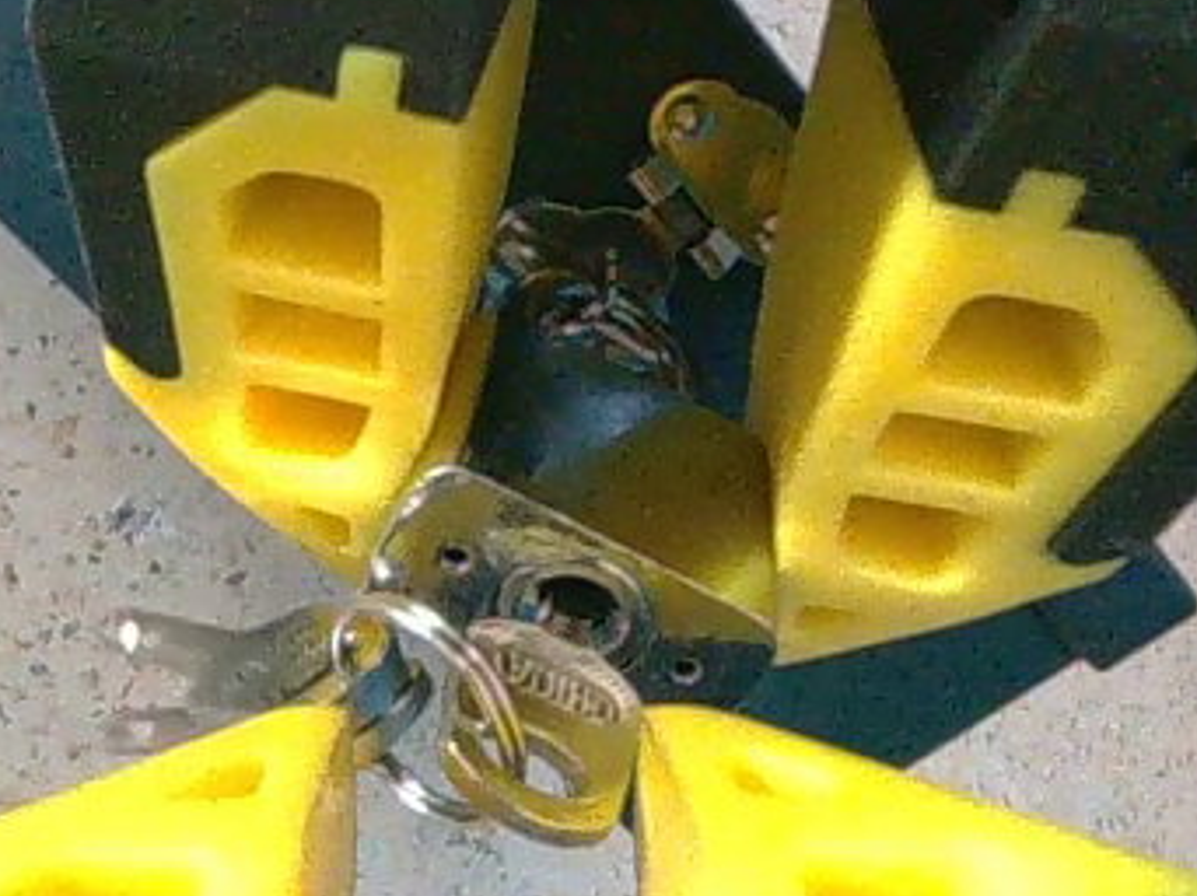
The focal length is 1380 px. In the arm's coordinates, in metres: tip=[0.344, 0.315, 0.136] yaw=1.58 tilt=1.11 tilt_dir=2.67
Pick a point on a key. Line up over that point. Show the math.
Key: pixel (575, 698)
Where the gripper would land: (381, 789)
Gap right in the image ≈ 0.011 m
Gap up in the image ≈ 0.006 m
Image right, in the arm's axes = (cos(yaw), sin(yaw)) = (cos(1.58), sin(1.58)) = (-0.009, 1.000)
Image up, in the arm's axes = (-sin(yaw), cos(yaw)) = (-1.000, -0.009)
Move = gap right * image right + gap up * image up = 0.011 * (-0.009, 1.000) + 0.006 * (-1.000, -0.009) = (-0.006, 0.011) m
New position = tip + move = (0.344, 0.315) + (-0.006, 0.011) = (0.338, 0.326) m
Distance to move = sqrt((-0.006)^2 + 0.011^2) = 0.013 m
Lined up before the move (within 0.02 m)? 0.013 < 0.02, so yes
